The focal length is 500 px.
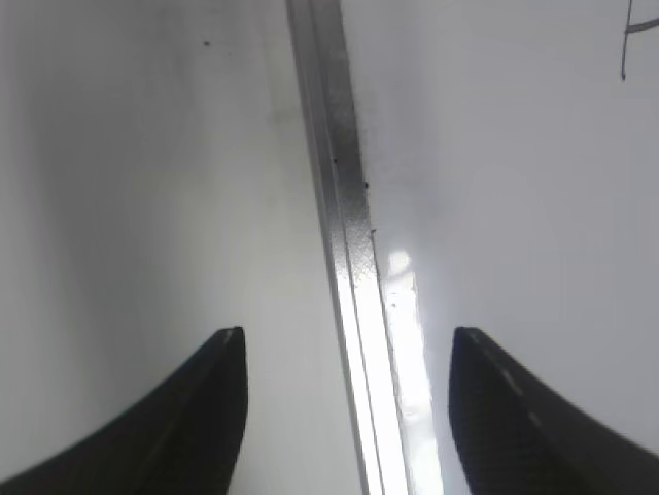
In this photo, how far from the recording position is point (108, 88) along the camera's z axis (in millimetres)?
204

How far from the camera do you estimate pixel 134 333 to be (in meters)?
0.221

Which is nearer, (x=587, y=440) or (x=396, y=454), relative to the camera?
(x=587, y=440)

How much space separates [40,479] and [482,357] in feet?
0.246

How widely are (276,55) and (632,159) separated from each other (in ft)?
0.506

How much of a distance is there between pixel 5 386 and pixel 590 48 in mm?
283

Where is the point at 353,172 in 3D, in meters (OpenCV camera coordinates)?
(0.010, -0.024, 0.211)

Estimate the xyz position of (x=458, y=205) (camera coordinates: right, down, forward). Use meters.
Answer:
(0.055, -0.011, 0.215)

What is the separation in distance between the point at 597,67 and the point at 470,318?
0.116 m

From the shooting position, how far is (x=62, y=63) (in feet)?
0.661

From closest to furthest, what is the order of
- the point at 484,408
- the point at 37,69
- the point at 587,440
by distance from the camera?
the point at 587,440 < the point at 484,408 < the point at 37,69

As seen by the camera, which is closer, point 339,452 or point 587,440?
point 587,440

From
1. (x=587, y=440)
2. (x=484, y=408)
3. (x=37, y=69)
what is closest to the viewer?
(x=587, y=440)

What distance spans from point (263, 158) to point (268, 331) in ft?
0.248

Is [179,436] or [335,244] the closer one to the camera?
[179,436]

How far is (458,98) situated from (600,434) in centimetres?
15.7

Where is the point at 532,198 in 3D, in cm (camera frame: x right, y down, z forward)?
(8.6, -1.4, 21.6)

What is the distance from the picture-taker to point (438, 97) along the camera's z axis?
20.7 cm

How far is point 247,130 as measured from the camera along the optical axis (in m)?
0.208

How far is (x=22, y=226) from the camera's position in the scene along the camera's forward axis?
211 millimetres

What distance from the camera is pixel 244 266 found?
0.218 m

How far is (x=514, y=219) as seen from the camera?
21.7cm

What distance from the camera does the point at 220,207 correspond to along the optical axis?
21.3 centimetres
